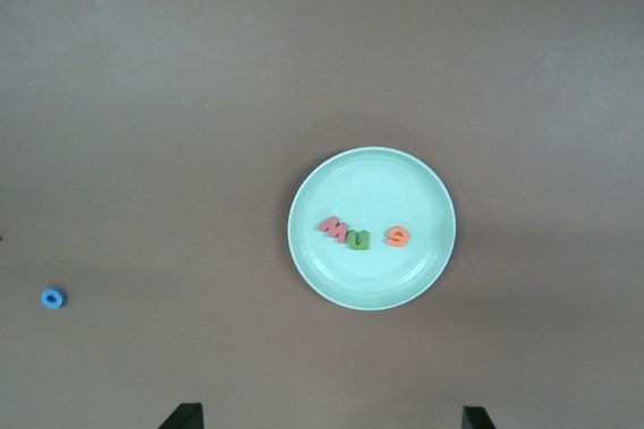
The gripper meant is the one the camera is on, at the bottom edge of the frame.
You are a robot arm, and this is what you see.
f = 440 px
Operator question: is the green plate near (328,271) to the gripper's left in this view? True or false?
True.
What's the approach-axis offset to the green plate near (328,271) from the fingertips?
15.2 in.
